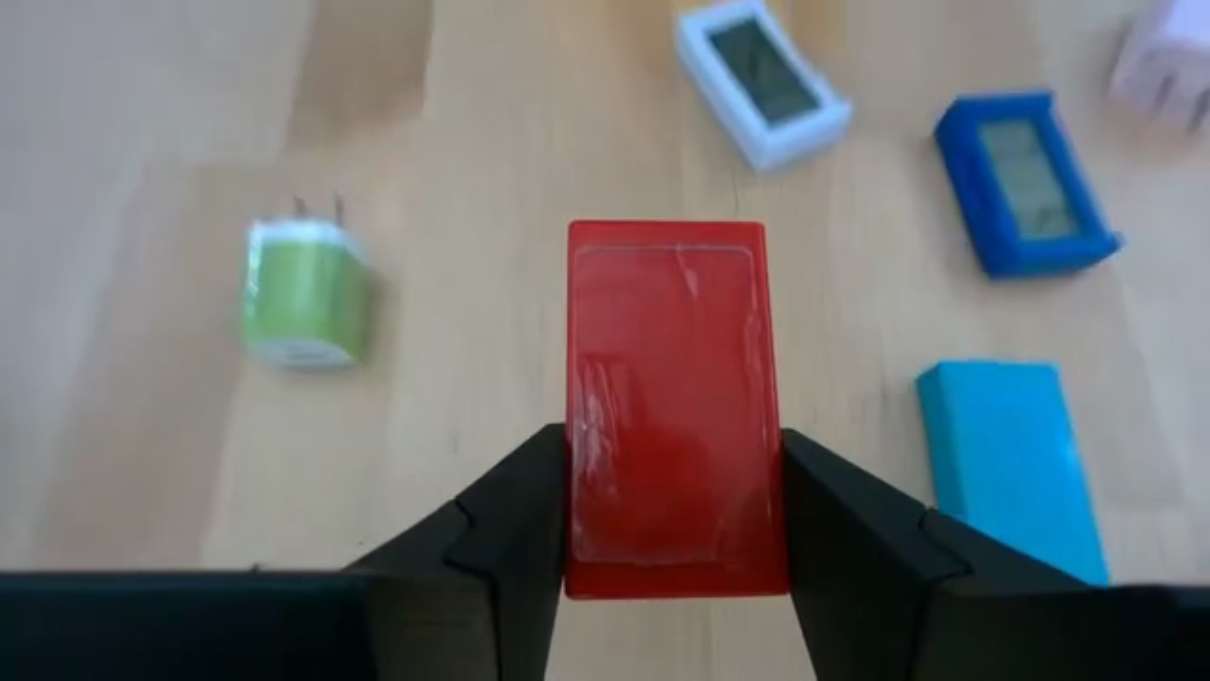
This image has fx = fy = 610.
wondering how long the red block near (x=674, y=523) is
Measure in mm. Answer: 59
What gripper opening do I need for the red block near (x=674, y=523)? Measure in mm. Answer: 33
How far do you reckon the red block near (x=674, y=523) is from the lighter blue plug block near (x=997, y=424)? Measure in mm. Answer: 123
Can you tell me which is farther away, the red block near (x=674, y=523) or the lighter blue plug block near (x=997, y=424)? Answer: lighter blue plug block
